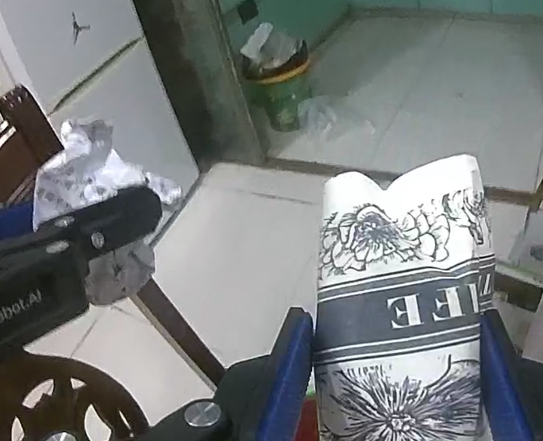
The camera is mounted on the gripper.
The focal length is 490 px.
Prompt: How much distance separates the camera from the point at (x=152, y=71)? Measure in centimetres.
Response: About 155.3 centimetres.

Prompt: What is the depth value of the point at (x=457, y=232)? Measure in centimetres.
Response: About 10.9 centimetres.

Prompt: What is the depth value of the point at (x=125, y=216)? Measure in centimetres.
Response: About 17.3 centimetres.

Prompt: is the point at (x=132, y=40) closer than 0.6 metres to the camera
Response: Nope.

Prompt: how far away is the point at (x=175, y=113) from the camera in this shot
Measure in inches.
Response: About 67.4 inches.

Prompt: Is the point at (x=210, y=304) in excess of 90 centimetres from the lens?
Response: Yep.

